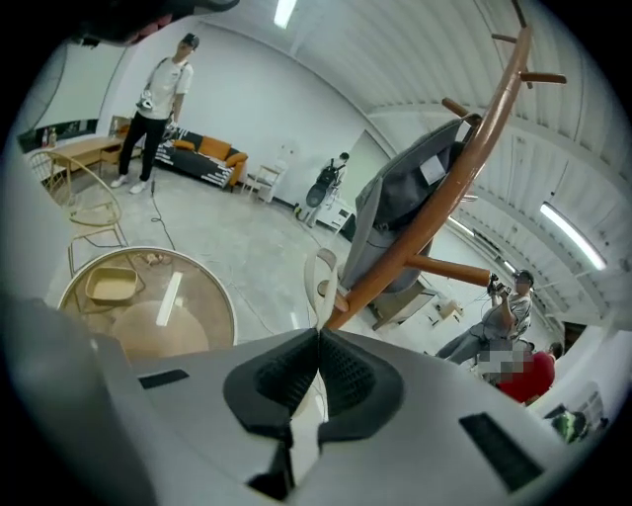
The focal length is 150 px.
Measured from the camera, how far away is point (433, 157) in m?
0.144

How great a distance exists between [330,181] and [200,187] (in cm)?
247.9

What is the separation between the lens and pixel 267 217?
8.629 ft

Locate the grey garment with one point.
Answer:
[405,197]

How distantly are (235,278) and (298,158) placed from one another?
10.300 feet

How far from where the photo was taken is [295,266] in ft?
6.260

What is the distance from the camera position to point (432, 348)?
2.114 metres

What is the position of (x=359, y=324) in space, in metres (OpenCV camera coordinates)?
(0.490, 0.850, 1.708)

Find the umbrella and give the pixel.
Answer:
[306,435]

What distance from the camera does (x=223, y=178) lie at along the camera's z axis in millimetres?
2326

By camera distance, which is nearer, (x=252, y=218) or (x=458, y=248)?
(x=252, y=218)

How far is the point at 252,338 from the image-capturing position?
882mm

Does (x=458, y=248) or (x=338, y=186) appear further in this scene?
(x=458, y=248)

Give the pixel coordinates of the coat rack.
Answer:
(472, 162)

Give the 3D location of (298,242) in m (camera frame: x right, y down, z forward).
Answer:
(-0.361, -0.215, 2.532)

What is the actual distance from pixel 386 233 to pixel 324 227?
422.0 cm

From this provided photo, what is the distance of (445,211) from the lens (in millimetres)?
135

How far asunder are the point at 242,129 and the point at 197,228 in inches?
98.56

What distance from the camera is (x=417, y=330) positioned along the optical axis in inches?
93.77

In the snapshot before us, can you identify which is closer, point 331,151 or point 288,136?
point 288,136
